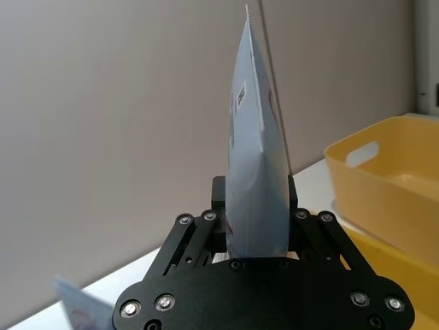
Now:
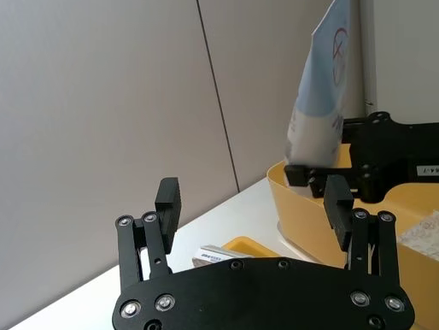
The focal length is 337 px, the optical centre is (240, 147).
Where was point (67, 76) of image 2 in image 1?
[146, 61]
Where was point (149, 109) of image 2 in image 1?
[213, 93]
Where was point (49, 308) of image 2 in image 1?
[126, 269]
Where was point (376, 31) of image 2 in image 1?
[429, 20]
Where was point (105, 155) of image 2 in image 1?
[175, 134]
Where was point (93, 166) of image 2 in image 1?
[165, 143]
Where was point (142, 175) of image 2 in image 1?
[205, 155]
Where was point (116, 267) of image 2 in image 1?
hidden
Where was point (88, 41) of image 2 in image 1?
[165, 30]
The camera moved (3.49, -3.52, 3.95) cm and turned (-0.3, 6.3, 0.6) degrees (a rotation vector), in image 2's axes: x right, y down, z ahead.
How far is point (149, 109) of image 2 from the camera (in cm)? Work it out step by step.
In image 1: (213, 93)
Lens distortion: small
With the camera's turn undone = (213, 93) rotated by (0.3, -6.3, -0.6) degrees = (175, 91)
Parallax in x = 175 − 149 = 26 px
Pixels from centre = 175 − 240 = -65 px
Depth = (focal length × move right − pixels from centre × move ahead) / parallax = (337 × 3.49 − (-65) × 3.95) / 26 = (1176.13 − (-256.75)) / 26 = 1432.88 / 26 = 55.1 cm
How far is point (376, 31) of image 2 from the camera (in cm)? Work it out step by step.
In image 1: (429, 20)
Lens distortion: small
With the camera's turn undone = (429, 20) rotated by (0.3, -6.3, -0.6) degrees = (382, 23)
Parallax in y = 23 − 31 = -8 px, too small to triangulate
Depth by eye ≈ 84.5 cm
